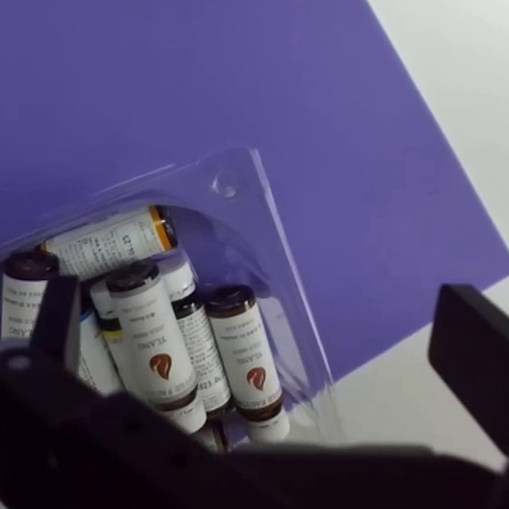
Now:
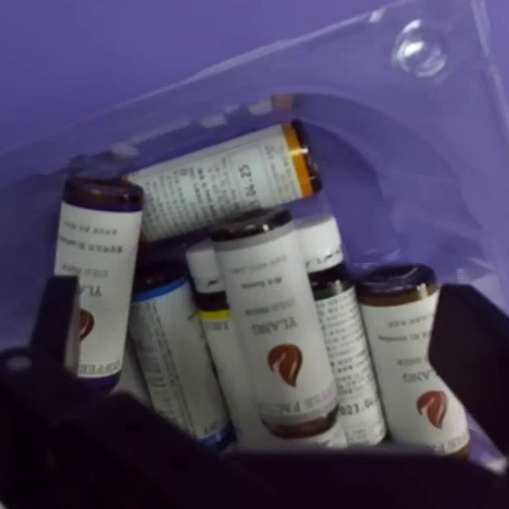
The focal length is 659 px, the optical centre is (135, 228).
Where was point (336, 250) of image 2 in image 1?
[190, 283]
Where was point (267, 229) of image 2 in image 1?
[144, 282]
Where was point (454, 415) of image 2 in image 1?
[271, 379]
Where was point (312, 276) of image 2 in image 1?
[175, 303]
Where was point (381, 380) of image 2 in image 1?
[225, 363]
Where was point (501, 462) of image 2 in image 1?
[302, 405]
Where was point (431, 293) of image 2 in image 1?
[251, 306]
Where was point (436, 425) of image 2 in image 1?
[259, 388]
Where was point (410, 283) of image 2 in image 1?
[239, 301]
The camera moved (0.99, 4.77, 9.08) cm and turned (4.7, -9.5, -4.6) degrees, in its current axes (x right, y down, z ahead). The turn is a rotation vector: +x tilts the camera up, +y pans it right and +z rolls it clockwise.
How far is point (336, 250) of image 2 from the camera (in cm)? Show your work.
Match in image 1: (190, 283)
Lens distortion: small
Corrected for the turn = (190, 283) rotated by (-4.7, 9.5, 4.6) degrees = (297, 349)
Disparity in y = 349 - 250 = 99 px
Pixels from centre = 349 - 228 = 121 px
Depth = (focal length × move down - pixels from centre × move ahead) / disparity = (659 × 4.77 - 121 × 9.08) / 99 = (3143.43 - 1098.68) / 99 = 2044.75 / 99 = 20.7 cm
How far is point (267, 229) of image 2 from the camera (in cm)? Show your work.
Match in image 1: (144, 282)
Lens distortion: small
Corrected for the turn = (144, 282) rotated by (-4.7, 9.5, 4.6) degrees = (248, 343)
Disparity in y = 343 - 229 = 114 px
Pixels from centre = 343 - 228 = 115 px
Depth = (focal length × move down - pixels from centre × move ahead) / disparity = (659 × 4.77 - 115 × 9.08) / 114 = (3143.43 - 1044.2) / 114 = 2099.23 / 114 = 18.4 cm
